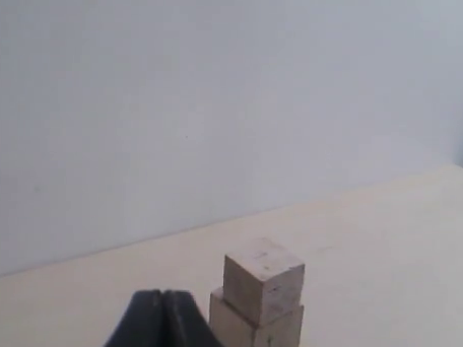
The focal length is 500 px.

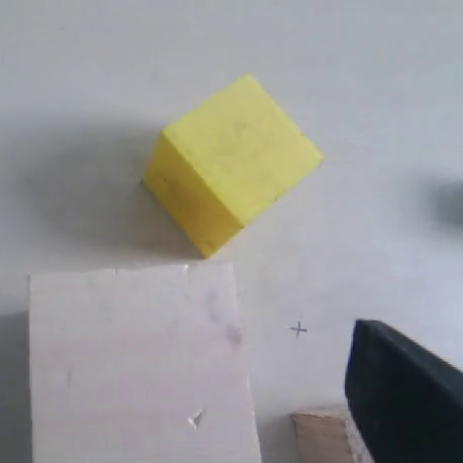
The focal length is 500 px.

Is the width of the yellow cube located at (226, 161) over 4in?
no
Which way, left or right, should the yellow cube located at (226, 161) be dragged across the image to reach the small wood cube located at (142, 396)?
left
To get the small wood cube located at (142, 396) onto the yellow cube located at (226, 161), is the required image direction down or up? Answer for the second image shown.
up
